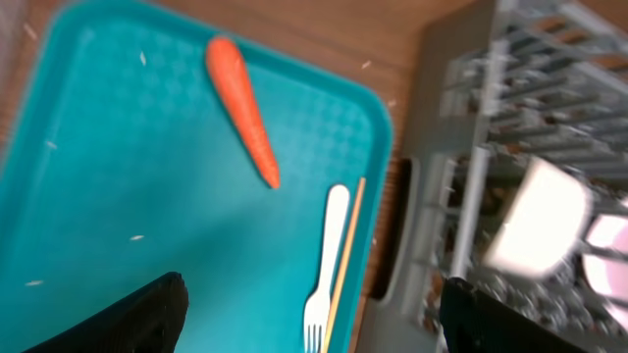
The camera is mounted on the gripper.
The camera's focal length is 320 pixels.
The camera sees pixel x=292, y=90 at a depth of 310 mm.
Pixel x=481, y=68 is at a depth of 283 mm.
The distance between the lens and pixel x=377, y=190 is 326 mm.
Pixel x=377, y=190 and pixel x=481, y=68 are 147 mm apart.
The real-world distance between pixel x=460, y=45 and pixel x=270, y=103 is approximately 193 mm.
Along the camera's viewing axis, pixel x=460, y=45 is 307 mm out.
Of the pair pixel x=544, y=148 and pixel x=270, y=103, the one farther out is pixel x=544, y=148.
